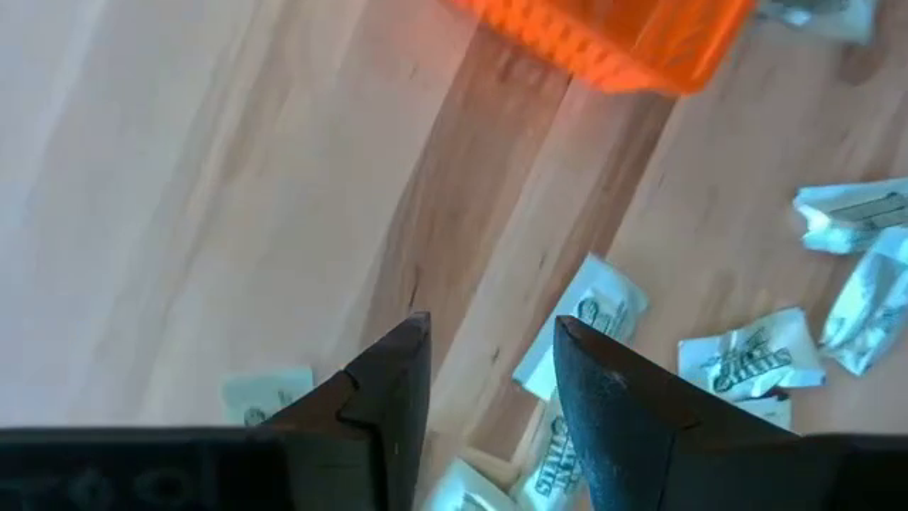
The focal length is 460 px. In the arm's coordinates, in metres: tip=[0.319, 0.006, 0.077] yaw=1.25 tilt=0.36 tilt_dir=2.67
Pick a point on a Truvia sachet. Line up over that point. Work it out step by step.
Truvia sachet: at (866, 321)
Going straight down, the gripper lands at: (470, 306)
Offset right in the image ≈ 0.168 m
Offset up in the image ≈ -0.006 m
Image right, in the arm's axes = (cos(yaw), sin(yaw)) = (cos(1.25), sin(1.25)) = (0.315, 0.949)
Image up, in the arm's axes = (-sin(yaw), cos(yaw)) = (-0.949, 0.315)
Move = offset right · image right + offset up · image up = 0.168 · (0.315, 0.949) + (-0.006) · (-0.949, 0.315) = (0.059, 0.158) m
New position = tip + move = (0.319, 0.006) + (0.059, 0.158) = (0.378, 0.164) m
Distance to move = √(0.059² + 0.158²) = 0.169 m
Lined up to begin with (within 0.02 m)? 0.169 ≥ 0.02, so no
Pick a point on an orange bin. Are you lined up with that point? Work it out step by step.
Orange bin: at (565, 30)
Going straight down, the gripper lands at: (470, 306)
Offset right in the image ≈ 0.025 m
Offset up in the image ≈ 0.090 m
Image right, in the arm's axes = (cos(yaw), sin(yaw)) = (cos(1.25), sin(1.25)) = (0.315, 0.949)
Image up, in the arm's axes = (-sin(yaw), cos(yaw)) = (-0.949, 0.315)
Move = offset right · image right + offset up · image up = 0.025 · (0.315, 0.949) + 0.090 · (-0.949, 0.315) = (-0.078, 0.052) m
New position = tip + move = (0.319, 0.006) + (-0.078, 0.052) = (0.241, 0.058) m
Distance to move = √((-0.078)² + 0.052²) = 0.094 m
Lined up (within 0.02 m)? 0.094 ≥ 0.02, so no
